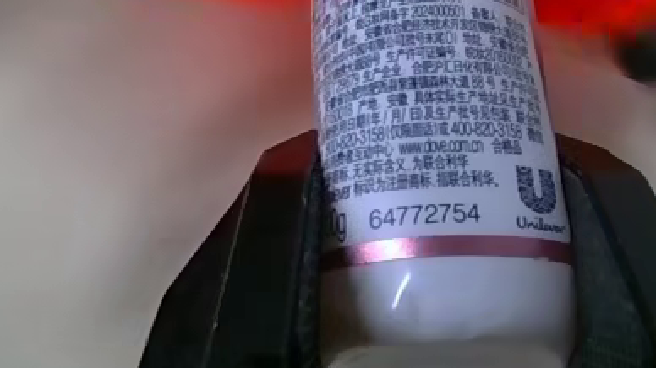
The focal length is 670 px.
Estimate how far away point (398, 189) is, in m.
0.07
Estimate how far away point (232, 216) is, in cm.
7.1
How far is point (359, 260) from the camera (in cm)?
6.9
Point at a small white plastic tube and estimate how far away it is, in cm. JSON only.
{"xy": [445, 262], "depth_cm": 6.6}
